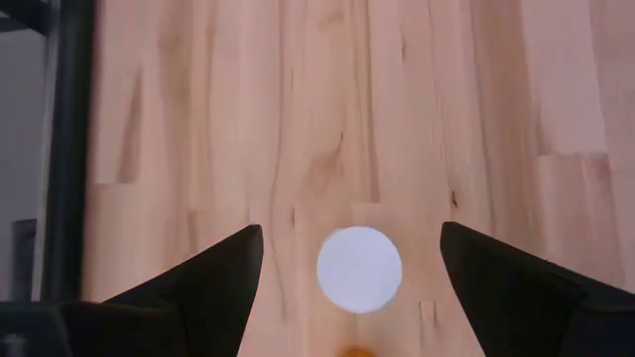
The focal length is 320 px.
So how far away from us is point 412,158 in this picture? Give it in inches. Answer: Along the camera's viewing axis, point 412,158 is 9.3 in out.
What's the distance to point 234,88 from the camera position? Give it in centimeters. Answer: Point 234,88 appears at a camera distance of 26.5 cm.
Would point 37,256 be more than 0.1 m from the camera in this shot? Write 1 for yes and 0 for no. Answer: 1
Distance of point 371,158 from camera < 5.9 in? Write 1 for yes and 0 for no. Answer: 0
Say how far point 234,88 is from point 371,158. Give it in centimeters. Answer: Between point 234,88 and point 371,158, the distance is 12.7 cm.
